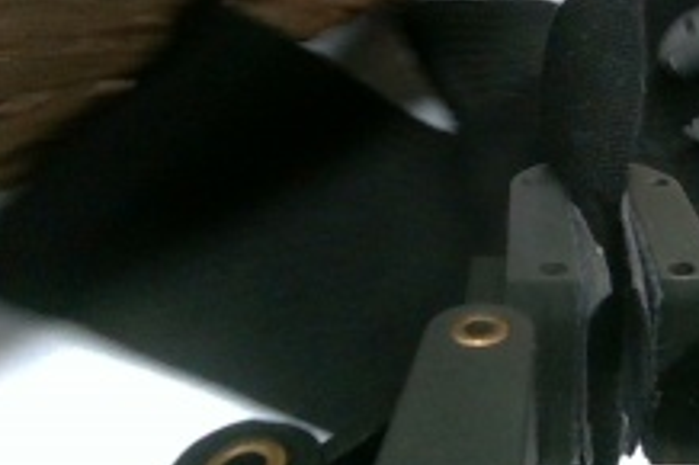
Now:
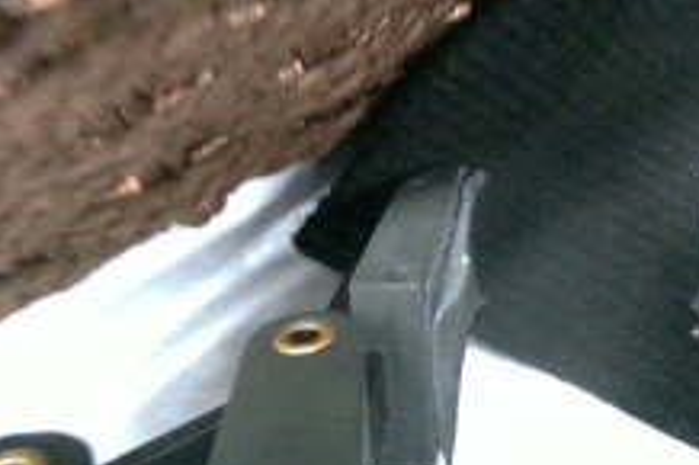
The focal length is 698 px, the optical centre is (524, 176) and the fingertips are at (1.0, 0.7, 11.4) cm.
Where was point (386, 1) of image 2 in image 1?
[36, 81]
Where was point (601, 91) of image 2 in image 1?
[244, 154]
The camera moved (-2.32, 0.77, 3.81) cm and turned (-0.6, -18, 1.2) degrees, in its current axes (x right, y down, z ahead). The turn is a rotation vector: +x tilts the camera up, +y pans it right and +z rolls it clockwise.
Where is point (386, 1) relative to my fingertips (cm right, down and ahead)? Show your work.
Same point in image 1: (36, 81)
Lens distortion: small
Corrected for the turn = (36, 81) rotated by (0.6, 18, -1.2) degrees = (309, 94)
Shift in y = 94 - 1 = 93 px
Pixels from centre = 94 - 176 = -82 px
Depth = (focal length × move down - pixels from centre × move ahead) / shift = (698 × 0.77 - (-82) × 3.81) / 93 = (537.46 - (-312.42)) / 93 = 849.88 / 93 = 9.1 cm
Right of the camera = (x - centre x) × depth / focal length = (386 - 524) × 9.1 / 698 = -1.8 cm
Down from the camera = (y - centre y) × depth / focal length = (1 - 176) × 9.1 / 698 = -2.3 cm
Offset = (right, down, depth) - fingertips = (-1.8, -2.3, 9.1) - (1.0, 0.7, 11.4) = (-2.8, -3.0, -2.3) cm
Between the fingers? no
